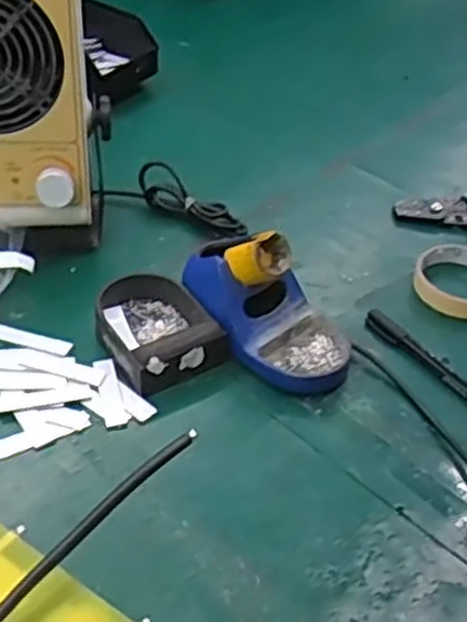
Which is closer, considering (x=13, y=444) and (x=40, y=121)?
(x=13, y=444)

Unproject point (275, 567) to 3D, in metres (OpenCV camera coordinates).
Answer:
(0.025, 0.156, 0.470)

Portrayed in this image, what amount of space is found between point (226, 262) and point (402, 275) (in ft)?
0.620

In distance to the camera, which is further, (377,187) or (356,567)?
(377,187)

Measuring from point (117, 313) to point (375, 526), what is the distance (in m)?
0.251

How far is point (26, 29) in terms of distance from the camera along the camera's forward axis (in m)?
0.562

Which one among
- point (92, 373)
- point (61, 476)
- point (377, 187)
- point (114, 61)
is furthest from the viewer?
point (114, 61)

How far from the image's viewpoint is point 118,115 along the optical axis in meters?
0.875

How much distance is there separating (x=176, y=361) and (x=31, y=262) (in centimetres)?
15.1

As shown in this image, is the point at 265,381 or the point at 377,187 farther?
the point at 377,187

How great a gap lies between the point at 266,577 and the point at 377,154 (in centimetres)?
48.4

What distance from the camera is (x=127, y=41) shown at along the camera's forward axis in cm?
88.7

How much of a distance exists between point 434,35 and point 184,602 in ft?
2.960

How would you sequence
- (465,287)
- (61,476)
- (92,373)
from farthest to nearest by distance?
(465,287) > (92,373) > (61,476)

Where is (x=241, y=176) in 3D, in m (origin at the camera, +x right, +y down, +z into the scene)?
(0.009, -0.138, 0.793)

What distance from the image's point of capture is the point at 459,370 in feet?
1.944

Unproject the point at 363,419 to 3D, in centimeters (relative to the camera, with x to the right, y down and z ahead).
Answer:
(9.6, 8.0, 56.4)

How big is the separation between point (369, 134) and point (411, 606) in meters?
0.524

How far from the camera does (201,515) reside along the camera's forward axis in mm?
497

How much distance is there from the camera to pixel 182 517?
495mm

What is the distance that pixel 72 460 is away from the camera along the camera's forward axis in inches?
20.69

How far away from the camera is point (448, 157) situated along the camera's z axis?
0.834m

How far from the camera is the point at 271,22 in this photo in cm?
103.1
